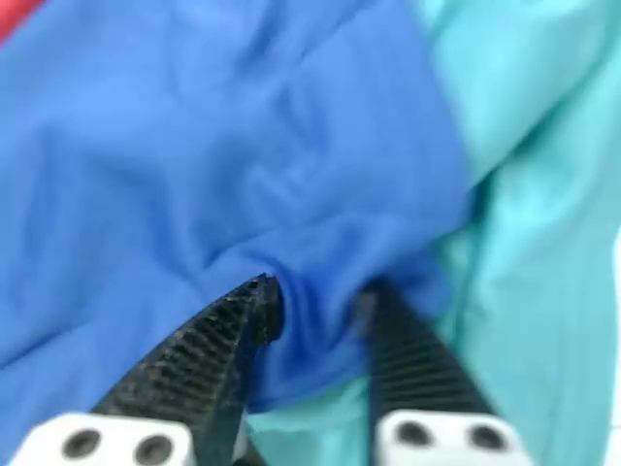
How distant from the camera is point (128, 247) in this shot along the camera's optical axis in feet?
0.58

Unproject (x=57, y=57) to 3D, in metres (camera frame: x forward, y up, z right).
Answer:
(0.182, 0.070, -0.102)

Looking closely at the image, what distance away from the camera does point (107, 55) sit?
0.18m

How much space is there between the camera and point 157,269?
0.17 meters

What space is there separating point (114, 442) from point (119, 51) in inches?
6.25

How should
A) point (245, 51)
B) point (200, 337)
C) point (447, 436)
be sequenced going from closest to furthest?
point (447, 436) < point (200, 337) < point (245, 51)

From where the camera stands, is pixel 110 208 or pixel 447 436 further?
pixel 110 208

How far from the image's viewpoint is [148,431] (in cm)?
7.4

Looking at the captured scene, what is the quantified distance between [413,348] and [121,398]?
0.06m

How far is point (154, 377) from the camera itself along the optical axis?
90mm

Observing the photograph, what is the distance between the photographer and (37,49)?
0.597 feet

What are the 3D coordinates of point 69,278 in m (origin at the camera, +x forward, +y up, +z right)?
(0.177, -0.021, -0.095)

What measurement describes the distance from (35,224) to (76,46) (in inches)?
2.96

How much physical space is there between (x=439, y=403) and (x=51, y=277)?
0.16 meters

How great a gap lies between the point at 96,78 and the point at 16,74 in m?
0.04

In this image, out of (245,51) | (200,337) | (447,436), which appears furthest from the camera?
(245,51)

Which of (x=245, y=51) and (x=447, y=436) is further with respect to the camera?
(x=245, y=51)

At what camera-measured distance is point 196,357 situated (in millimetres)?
97

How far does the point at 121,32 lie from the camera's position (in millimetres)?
182

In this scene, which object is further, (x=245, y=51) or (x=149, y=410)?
(x=245, y=51)

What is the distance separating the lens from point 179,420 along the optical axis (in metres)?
0.08

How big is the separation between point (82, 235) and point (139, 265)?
25 mm

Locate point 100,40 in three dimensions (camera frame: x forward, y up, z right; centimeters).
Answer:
(18.2, 7.7, -8.5)
